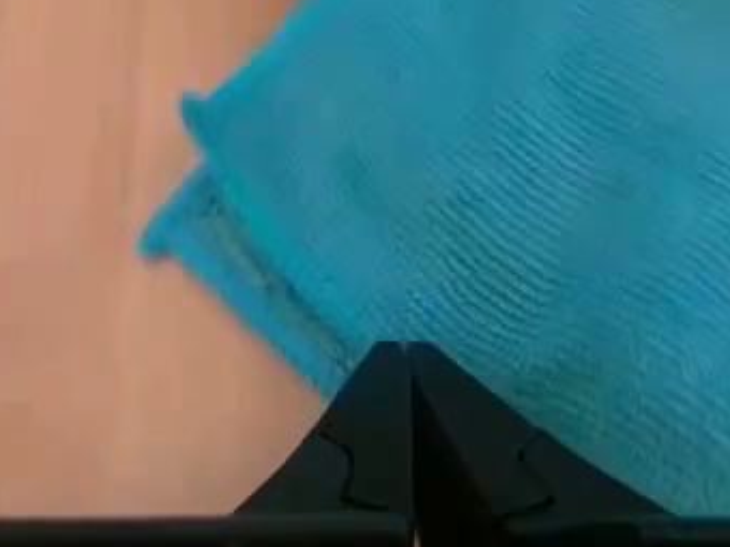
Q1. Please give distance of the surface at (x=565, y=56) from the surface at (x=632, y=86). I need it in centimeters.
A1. About 1.3 cm

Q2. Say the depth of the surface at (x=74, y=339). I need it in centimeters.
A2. About 11.8 cm

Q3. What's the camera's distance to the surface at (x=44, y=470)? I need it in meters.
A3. About 0.112 m

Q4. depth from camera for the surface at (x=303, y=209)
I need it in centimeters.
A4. About 12.1 cm

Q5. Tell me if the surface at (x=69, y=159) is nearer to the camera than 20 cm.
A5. Yes

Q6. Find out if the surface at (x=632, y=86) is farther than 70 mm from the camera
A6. Yes

